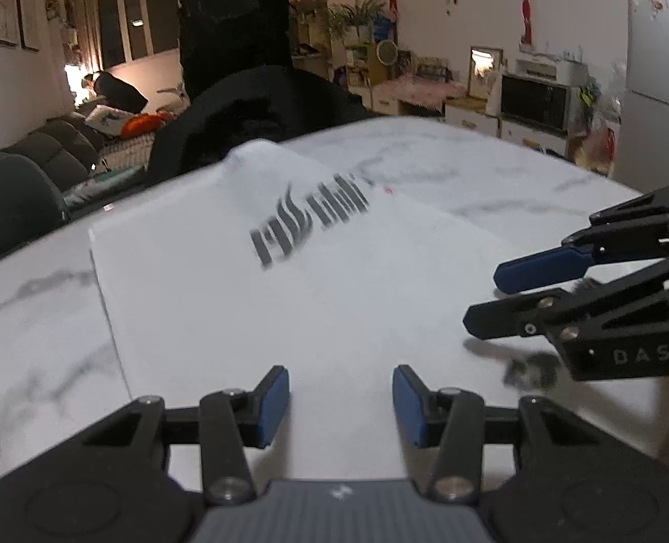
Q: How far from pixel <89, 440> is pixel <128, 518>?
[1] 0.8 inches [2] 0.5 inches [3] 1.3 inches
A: 3
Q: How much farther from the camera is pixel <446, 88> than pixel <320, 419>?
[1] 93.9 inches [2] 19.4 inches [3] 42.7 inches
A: 1
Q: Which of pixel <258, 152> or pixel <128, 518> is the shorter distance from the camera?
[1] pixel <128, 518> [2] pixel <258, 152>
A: 1
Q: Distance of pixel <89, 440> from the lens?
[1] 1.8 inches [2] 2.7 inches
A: 2
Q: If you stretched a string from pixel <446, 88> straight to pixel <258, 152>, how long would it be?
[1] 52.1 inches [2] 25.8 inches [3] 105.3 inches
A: 3
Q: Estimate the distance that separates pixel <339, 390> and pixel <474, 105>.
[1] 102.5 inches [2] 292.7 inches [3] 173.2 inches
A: 1
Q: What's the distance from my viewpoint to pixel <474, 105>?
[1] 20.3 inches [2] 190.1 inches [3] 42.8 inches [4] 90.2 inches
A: 4
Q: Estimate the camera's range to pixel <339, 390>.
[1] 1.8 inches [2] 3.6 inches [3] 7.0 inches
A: 3
